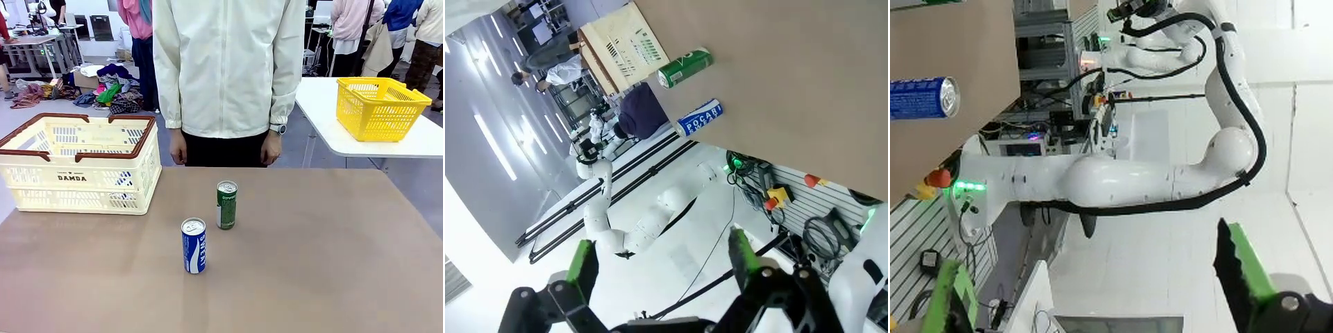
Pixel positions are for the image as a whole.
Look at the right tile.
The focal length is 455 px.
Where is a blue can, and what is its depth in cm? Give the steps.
Location: (908, 98)
Endpoints: (908, 80), (909, 118)
Apparent size = √((909 - 908)² + (118 - 80)²) = 38 px
Actual size ≈ 4.8 cm
Depth = focal length · actual size / apparent size = 455 · 4.8 / 38 = 57.5 cm
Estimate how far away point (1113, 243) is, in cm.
447.8
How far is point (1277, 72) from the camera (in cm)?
410.9
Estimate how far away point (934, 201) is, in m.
1.013
